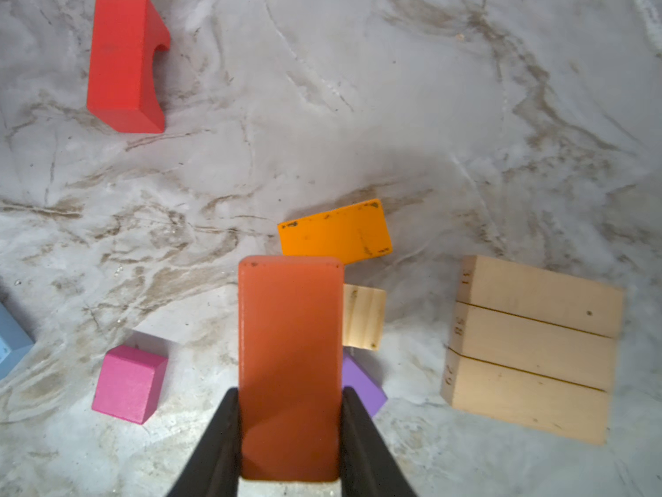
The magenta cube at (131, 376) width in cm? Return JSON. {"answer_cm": 3.3}
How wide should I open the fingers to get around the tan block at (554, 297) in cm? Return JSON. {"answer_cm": 2.4}
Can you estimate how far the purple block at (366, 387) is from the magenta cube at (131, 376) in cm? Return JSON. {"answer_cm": 12.5}
